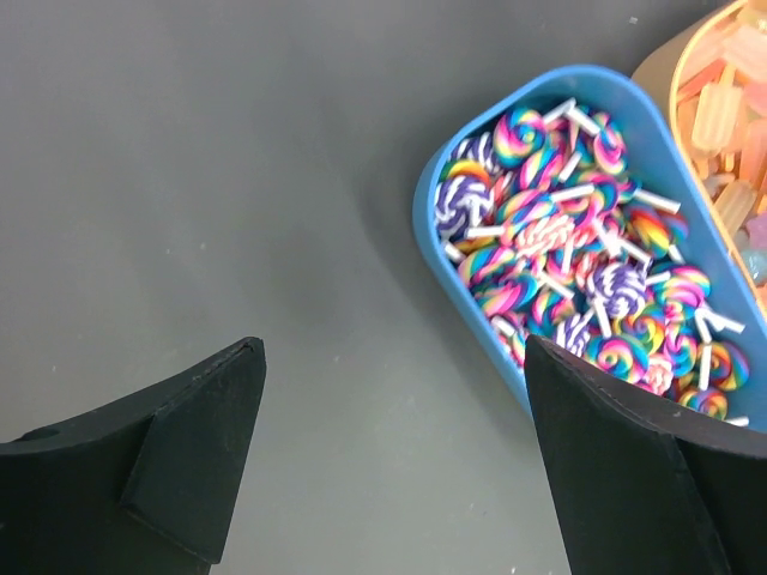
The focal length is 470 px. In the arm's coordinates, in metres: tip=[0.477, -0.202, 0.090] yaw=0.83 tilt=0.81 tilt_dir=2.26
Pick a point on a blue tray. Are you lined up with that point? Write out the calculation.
Blue tray: at (656, 162)
Where the gripper would land, going straight down: (374, 320)
Error right in the image ≈ 0.111 m
Error up in the image ≈ 0.066 m
Image right, in the arm's axes = (cos(yaw), sin(yaw)) = (cos(0.83), sin(0.83)) = (0.675, 0.738)
Image up, in the arm's axes = (-sin(yaw), cos(yaw)) = (-0.738, 0.675)
Move = error right · image right + error up · image up = 0.111 · (0.675, 0.738) + 0.066 · (-0.738, 0.675) = (0.026, 0.126) m
Goal = tip + move = (0.477, -0.202) + (0.026, 0.126) = (0.503, -0.076) m
Length of the move = √(0.026² + 0.126²) = 0.129 m
Lined up (within 0.02 m)? 0.129 ≥ 0.02, so no
